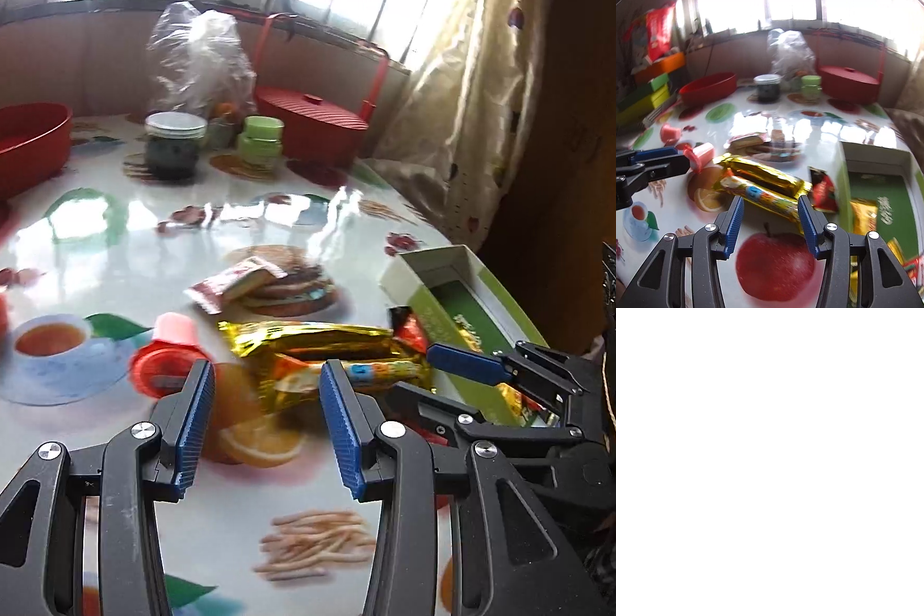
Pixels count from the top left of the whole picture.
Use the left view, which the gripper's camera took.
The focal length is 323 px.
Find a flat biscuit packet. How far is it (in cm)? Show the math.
Position in the image: (238, 281)
Opposite edges: (227, 268), (243, 295)
Size in the image = √((243 − 227)² + (295 − 268)²) = 31 px
True size ≈ 2.3 cm
Distance = focal length × true size / size in the image = 323 × 2.3 / 31 = 24.0 cm
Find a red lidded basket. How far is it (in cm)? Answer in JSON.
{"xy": [312, 124], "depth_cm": 43.0}
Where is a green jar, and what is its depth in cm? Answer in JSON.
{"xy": [261, 137], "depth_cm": 38.0}
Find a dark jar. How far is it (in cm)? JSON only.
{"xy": [175, 145], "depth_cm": 32.8}
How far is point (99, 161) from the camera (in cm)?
33.8
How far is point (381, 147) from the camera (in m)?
0.746
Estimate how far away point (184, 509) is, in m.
0.134
